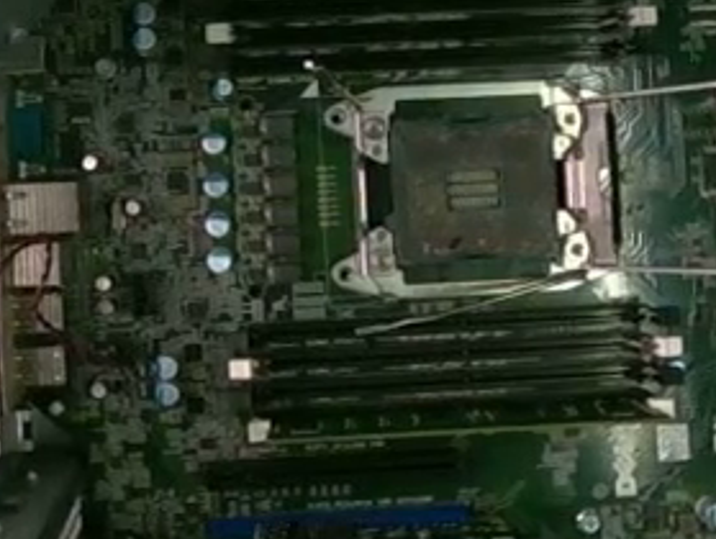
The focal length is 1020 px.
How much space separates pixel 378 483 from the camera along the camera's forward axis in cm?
37.3

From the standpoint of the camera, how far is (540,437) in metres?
0.38

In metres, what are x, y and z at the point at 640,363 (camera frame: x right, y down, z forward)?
(0.098, 0.032, 0.376)

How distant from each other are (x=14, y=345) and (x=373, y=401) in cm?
12.7

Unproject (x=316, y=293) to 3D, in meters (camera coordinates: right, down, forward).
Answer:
(-0.015, 0.008, 0.366)

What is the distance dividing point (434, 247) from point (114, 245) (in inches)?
4.48

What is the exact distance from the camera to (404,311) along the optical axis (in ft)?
1.21

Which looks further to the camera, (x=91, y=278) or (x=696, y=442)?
(x=696, y=442)

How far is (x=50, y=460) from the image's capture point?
1.133 ft

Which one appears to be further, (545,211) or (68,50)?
(545,211)

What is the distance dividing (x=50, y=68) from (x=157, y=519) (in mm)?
165

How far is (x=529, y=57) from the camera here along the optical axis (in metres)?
0.37

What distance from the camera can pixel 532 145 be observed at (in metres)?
0.37

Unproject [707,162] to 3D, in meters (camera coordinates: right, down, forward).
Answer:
(0.126, -0.039, 0.382)

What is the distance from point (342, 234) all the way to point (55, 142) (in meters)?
0.11

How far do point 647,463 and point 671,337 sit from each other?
5.1 cm

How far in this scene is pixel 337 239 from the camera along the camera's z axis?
1.199ft

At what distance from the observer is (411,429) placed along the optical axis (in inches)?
14.65

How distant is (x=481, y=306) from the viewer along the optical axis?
1.226 feet

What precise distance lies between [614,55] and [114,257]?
7.63 inches

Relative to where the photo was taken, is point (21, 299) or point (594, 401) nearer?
point (21, 299)
